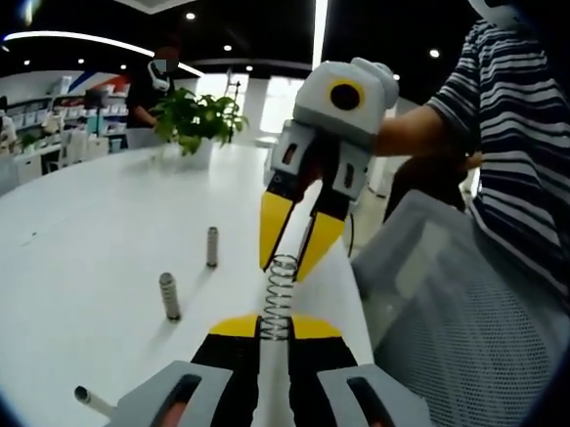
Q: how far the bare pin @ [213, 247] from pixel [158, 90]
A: 131.3 centimetres
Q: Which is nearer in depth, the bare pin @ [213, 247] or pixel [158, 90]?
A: the bare pin @ [213, 247]
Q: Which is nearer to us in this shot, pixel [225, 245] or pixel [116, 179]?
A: pixel [225, 245]
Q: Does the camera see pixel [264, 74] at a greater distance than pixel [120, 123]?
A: yes
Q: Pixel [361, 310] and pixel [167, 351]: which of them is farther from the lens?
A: pixel [361, 310]
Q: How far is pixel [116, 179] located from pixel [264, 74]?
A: 509.0 centimetres
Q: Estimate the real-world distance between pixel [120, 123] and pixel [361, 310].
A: 526.4 centimetres
